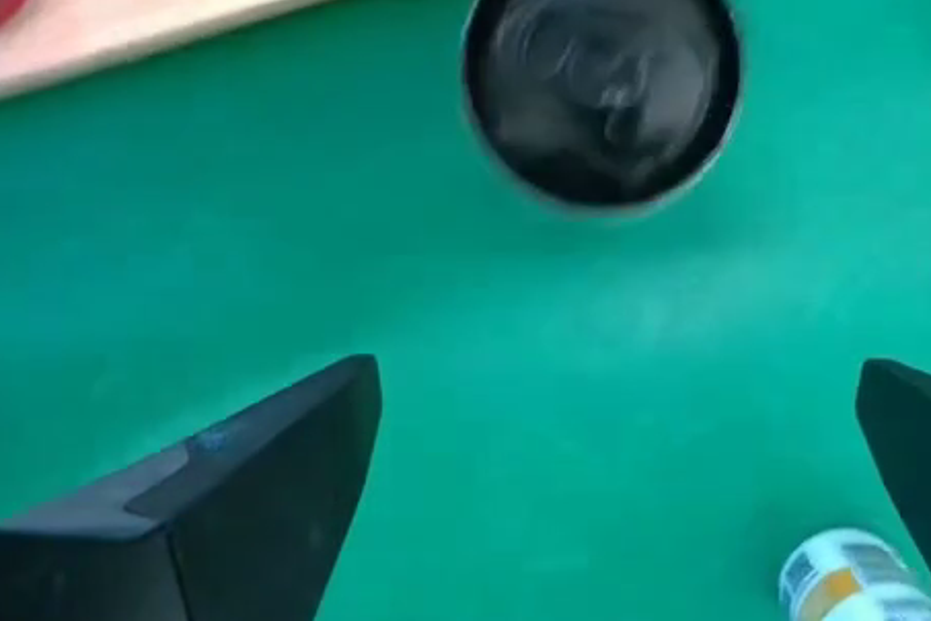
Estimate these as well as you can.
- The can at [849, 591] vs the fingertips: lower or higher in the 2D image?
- Lower
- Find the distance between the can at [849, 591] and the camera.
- 248mm
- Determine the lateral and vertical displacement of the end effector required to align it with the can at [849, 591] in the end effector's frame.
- Right by 98mm; down by 142mm
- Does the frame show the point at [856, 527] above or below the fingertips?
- Below
